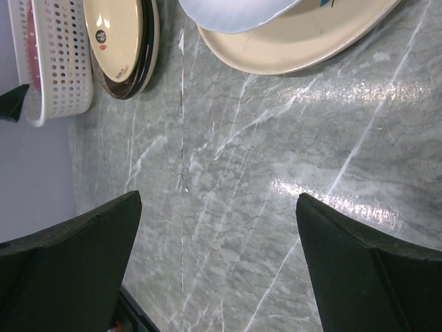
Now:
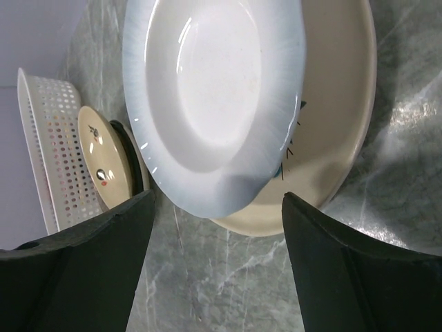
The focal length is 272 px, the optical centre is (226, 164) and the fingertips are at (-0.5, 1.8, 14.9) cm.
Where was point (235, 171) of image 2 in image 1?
out of view
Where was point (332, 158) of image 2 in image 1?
out of view
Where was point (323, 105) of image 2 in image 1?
out of view
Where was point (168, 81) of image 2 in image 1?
out of view
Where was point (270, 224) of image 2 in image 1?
[304, 59]
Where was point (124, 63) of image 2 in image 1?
out of view
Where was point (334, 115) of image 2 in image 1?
out of view
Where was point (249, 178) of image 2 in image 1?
out of view
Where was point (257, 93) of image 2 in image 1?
out of view
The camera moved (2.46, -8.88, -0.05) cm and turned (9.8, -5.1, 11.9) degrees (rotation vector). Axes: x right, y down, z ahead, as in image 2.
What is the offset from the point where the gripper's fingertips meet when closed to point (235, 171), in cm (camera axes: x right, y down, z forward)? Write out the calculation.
Match in image 1: out of view, so can't triangulate
Estimated depth ~ 15.3 cm
Right of the camera = (x - centre x) * depth / focal length = (235 - 226) * 15.3 / 272 = 0.5 cm
Down from the camera = (y - centre y) * depth / focal length = (171 - 164) * 15.3 / 272 = 0.4 cm
Offset = (right, down, depth) - fingertips = (0.5, 0.4, 15.3) - (-0.5, 1.8, 14.9) = (1.0, -1.4, 0.4) cm
Between the fingers? maybe
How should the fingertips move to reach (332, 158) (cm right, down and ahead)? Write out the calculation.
Match in image 1: out of view, so can't triangulate
Estimated depth ~ 14.4 cm
Right of the camera = (x - centre x) * depth / focal length = (332 - 226) * 14.4 / 272 = 5.6 cm
Down from the camera = (y - centre y) * depth / focal length = (158 - 164) * 14.4 / 272 = -0.3 cm
Offset = (right, down, depth) - fingertips = (5.6, -0.3, 14.4) - (-0.5, 1.8, 14.9) = (6.1, -2.1, -0.5) cm
Between the fingers? no
